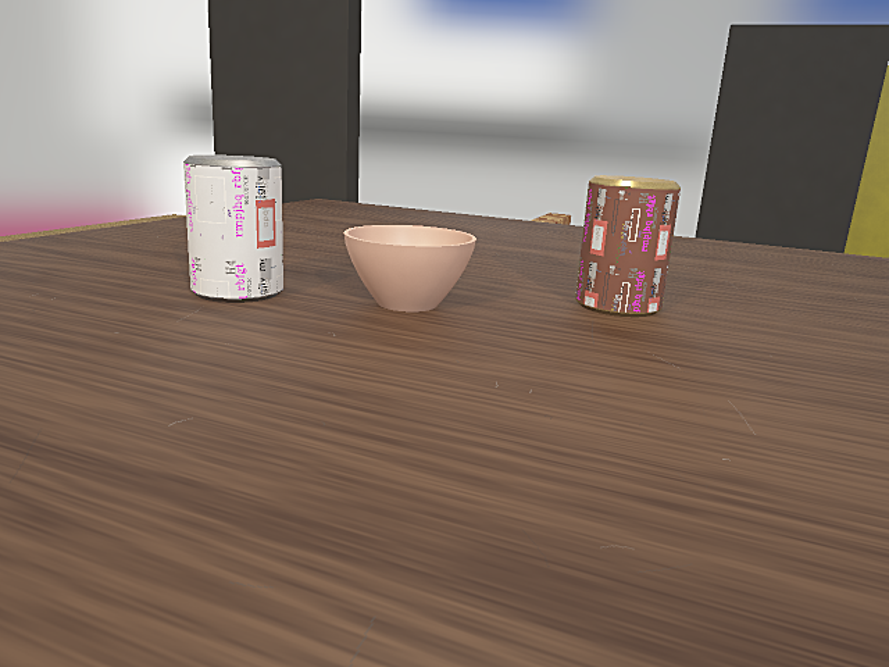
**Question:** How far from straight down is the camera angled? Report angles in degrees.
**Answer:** 73

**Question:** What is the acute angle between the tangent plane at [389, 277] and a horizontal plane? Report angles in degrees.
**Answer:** 63

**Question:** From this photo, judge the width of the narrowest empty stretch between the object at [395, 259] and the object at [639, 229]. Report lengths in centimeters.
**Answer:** 9.5

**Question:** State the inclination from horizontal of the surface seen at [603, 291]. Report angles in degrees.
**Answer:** 90

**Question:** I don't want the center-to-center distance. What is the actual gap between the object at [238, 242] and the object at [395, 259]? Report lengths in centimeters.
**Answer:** 5.3

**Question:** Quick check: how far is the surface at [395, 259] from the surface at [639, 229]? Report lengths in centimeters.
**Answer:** 19.7

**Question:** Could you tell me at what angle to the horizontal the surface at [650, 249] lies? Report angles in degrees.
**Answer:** 90

